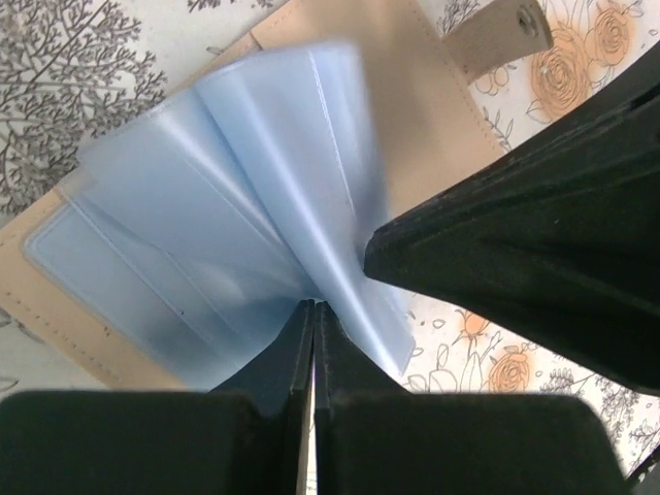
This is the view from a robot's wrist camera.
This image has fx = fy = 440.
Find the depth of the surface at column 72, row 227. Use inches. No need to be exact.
around 5 inches

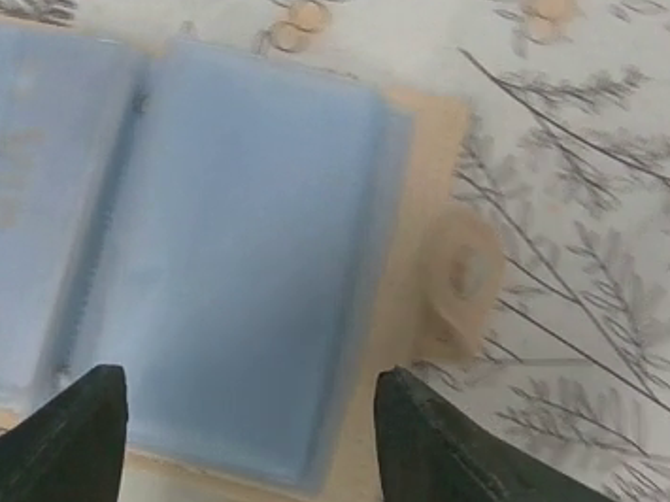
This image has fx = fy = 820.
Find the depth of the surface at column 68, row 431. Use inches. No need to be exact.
around 4 inches

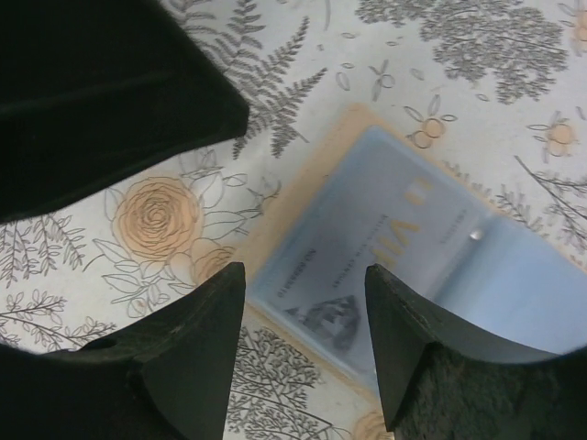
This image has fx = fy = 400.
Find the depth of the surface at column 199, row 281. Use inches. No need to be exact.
around 7 inches

